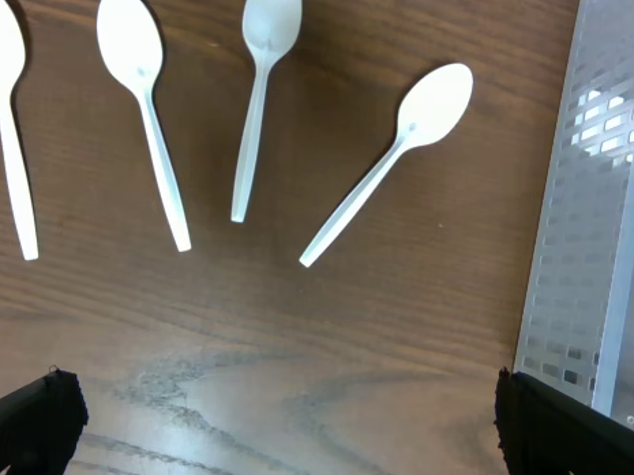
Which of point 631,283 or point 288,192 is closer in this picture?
point 288,192

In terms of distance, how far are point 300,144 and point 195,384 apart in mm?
169

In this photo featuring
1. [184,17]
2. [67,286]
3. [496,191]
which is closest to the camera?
[67,286]

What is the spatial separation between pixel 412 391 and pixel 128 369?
183 millimetres

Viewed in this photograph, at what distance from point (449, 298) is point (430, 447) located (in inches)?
3.88

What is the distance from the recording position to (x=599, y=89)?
0.941ft

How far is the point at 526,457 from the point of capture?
87mm

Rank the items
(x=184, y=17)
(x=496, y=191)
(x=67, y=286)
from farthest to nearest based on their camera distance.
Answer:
(x=496, y=191) → (x=184, y=17) → (x=67, y=286)

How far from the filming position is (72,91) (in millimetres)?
271

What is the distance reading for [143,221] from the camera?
0.273 meters

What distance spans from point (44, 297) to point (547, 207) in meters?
0.334

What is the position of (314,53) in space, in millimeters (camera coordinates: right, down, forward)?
(-2, -124, 300)

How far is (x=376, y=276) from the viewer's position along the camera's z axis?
0.297 metres

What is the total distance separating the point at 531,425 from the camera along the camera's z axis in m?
0.084

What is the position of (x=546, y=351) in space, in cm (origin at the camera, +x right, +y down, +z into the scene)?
(13.9, 7.0, 27.9)

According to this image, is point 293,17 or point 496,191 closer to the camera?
point 293,17

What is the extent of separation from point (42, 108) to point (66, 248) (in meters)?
0.091

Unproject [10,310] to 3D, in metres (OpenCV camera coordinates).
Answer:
(-0.188, 0.045, 0.256)

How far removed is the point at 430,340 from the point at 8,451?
0.869ft

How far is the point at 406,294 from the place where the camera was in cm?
29.9

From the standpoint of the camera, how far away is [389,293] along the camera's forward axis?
0.976 ft

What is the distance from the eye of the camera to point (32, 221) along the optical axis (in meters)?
0.261

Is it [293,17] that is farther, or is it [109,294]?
[293,17]
